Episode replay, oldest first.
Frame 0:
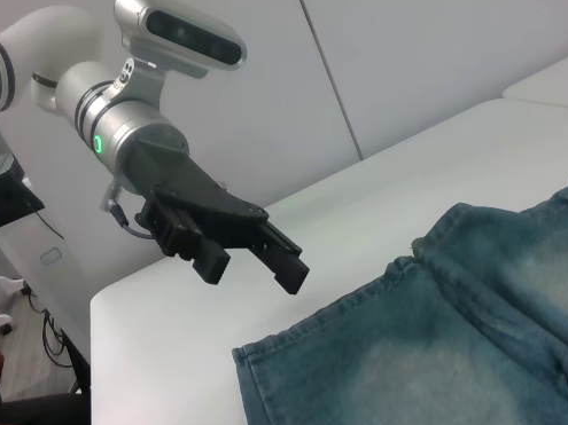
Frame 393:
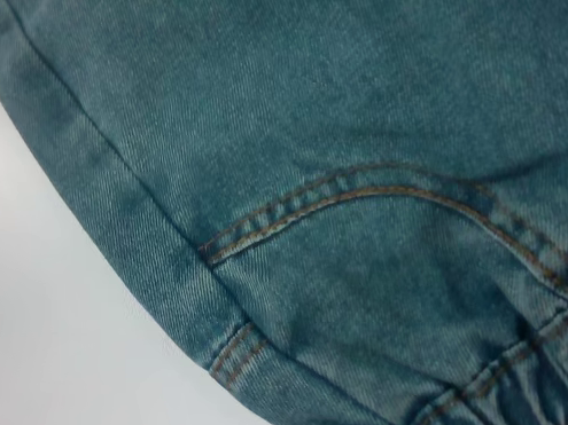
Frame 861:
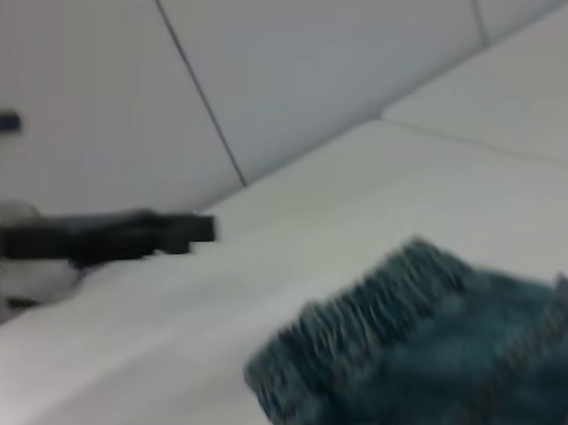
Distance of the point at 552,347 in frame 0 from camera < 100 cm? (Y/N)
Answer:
Y
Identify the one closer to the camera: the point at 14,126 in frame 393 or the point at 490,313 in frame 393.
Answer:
the point at 490,313 in frame 393
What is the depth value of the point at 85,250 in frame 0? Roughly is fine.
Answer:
about 88 cm
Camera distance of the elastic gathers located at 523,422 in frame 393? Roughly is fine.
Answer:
about 20 cm
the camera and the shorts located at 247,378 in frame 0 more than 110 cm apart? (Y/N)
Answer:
N
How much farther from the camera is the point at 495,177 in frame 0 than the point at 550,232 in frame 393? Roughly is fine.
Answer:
52 cm
